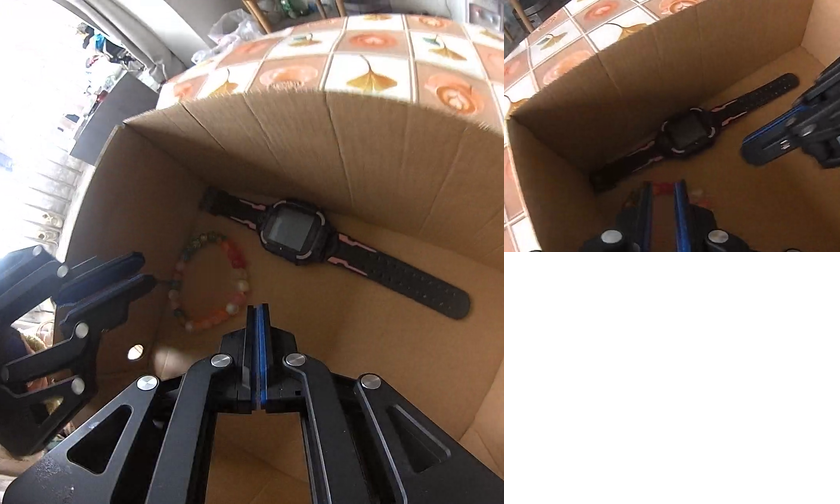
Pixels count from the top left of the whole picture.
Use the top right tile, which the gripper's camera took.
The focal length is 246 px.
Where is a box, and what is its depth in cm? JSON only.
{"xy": [659, 50], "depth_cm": 16.7}
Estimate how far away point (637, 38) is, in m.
0.152
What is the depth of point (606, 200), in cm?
20.6
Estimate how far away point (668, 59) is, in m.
0.176
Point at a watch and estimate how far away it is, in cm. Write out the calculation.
Location: (685, 135)
Endpoints: (685, 110), (703, 150)
Size in the image = √((703 − 685)² + (150 − 110)²) = 44 px
True size ≈ 4.0 cm
Depth = focal length × true size / size in the image = 246 × 4.0 / 44 = 22.4 cm
